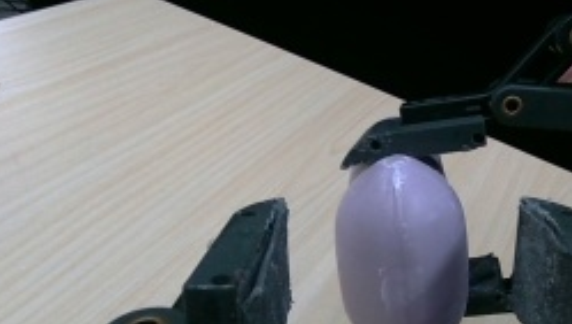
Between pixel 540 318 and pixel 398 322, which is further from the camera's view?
pixel 398 322

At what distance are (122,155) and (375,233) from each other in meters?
0.314

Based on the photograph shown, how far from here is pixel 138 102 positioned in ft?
1.478

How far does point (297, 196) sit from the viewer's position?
370 millimetres

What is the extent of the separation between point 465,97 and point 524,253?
5.5 centimetres

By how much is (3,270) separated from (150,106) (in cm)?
18.8

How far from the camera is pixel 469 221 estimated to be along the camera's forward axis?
1.191 ft

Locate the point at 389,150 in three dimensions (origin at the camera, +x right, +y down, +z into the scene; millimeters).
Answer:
(28, -3, 134)

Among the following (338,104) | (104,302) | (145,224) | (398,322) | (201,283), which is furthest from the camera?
(338,104)

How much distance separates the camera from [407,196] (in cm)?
10.5

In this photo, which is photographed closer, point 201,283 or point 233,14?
point 201,283

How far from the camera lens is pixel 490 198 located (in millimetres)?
387

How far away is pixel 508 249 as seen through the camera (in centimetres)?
34.1

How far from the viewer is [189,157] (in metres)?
0.395

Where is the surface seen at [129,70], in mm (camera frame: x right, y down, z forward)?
(-140, -83, 492)

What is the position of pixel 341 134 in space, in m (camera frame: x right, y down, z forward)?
(0.050, -0.024, 0.443)

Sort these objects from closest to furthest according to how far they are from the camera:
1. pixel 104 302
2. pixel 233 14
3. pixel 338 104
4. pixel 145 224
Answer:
pixel 104 302, pixel 145 224, pixel 338 104, pixel 233 14

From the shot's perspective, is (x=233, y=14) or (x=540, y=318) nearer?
(x=540, y=318)

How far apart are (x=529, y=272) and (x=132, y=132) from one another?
367mm

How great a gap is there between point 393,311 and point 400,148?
0.046 meters

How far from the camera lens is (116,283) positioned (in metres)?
0.294

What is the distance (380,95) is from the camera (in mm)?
508

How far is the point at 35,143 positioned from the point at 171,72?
148 millimetres
